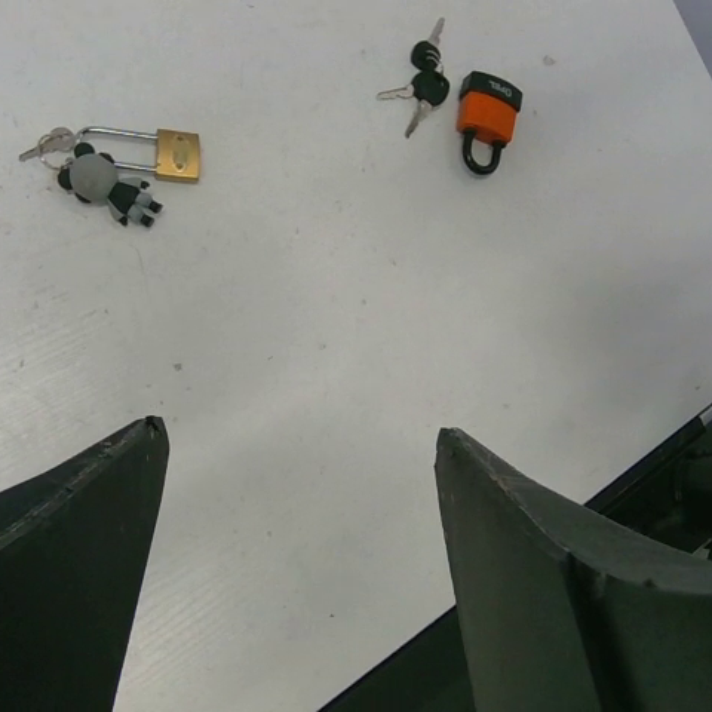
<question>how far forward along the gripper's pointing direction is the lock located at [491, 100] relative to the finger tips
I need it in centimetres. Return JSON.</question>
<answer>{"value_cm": 37.0}</answer>
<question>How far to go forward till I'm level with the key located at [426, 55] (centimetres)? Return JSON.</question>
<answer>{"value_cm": 39.6}</answer>
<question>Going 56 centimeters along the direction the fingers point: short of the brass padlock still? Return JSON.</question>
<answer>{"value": false}</answer>
